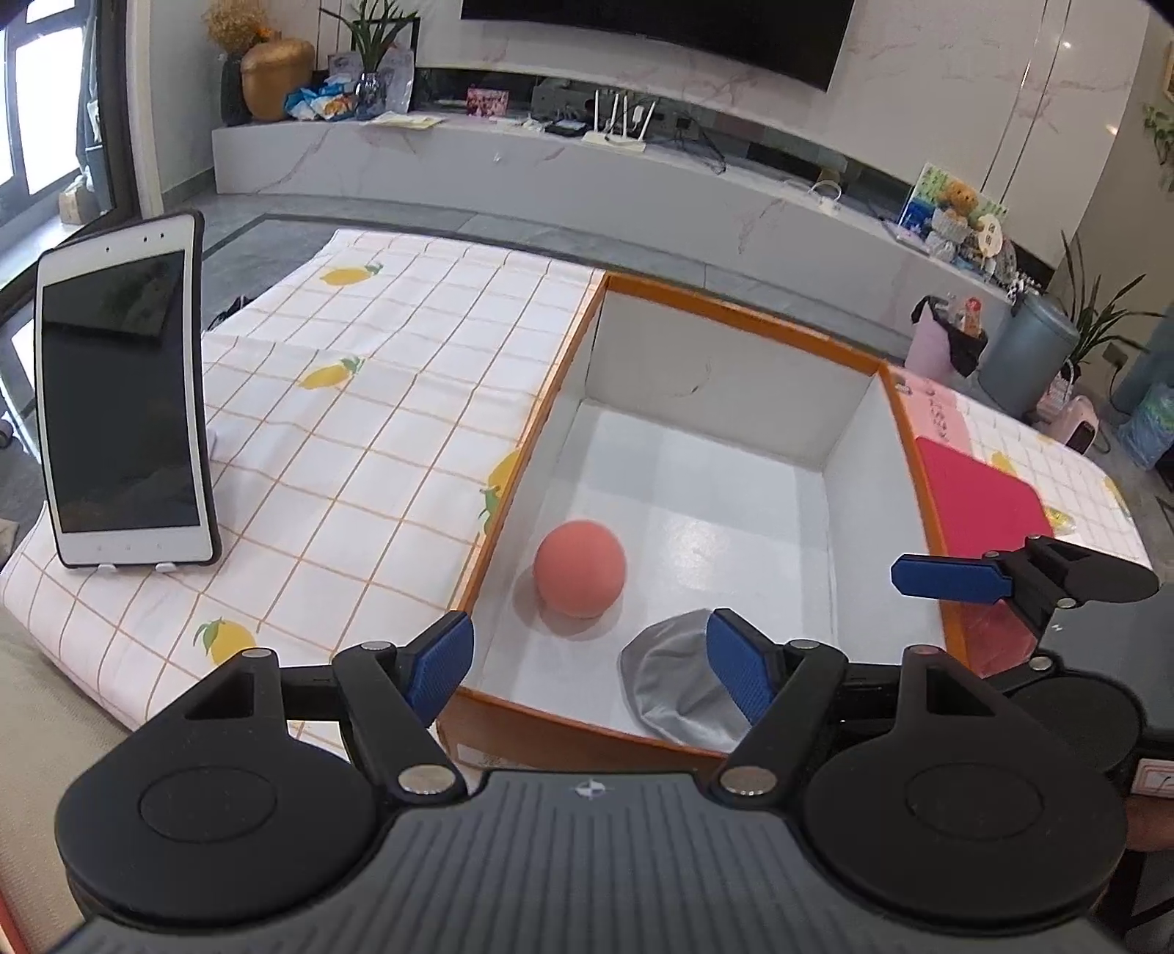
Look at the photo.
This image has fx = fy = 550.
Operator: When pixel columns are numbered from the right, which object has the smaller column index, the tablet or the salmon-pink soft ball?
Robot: The salmon-pink soft ball
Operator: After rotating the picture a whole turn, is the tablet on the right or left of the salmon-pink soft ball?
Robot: Left
